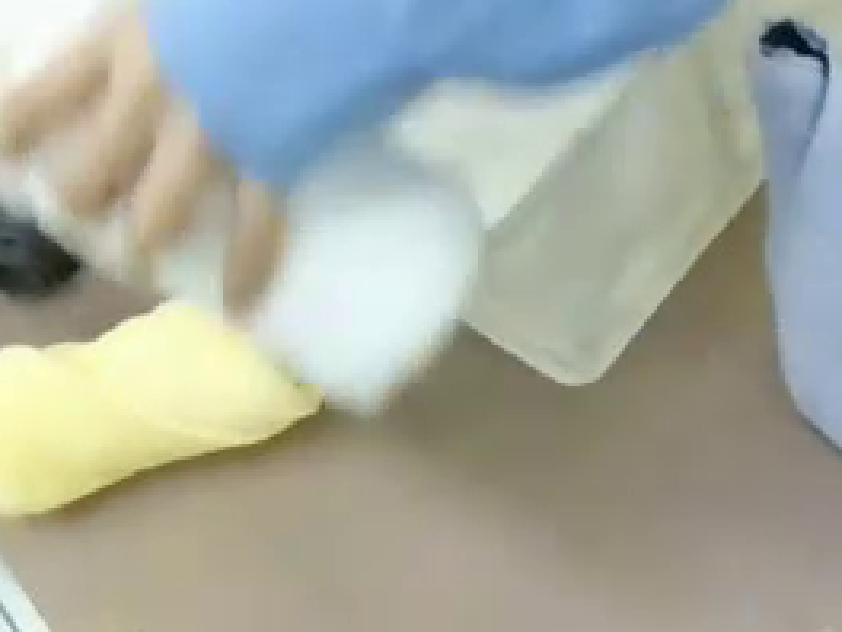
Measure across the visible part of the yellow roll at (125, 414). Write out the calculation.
Real size ≈ 7.6 cm
Edges: (102, 340), (144, 471)
Apparent size = √((144 - 102)² + (471 - 340)²) = 138 px
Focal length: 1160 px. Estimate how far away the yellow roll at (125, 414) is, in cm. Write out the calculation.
Depth = focal length · real size / apparent size = 1160 · 7.6 / 138 = 63.9 cm
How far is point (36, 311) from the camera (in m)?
0.739
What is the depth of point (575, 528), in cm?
53.5
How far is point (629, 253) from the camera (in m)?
0.514
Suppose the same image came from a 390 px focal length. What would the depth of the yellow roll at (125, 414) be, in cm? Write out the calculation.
Depth = focal length · real size / apparent size = 390 · 7.6 / 138 = 21.5 cm
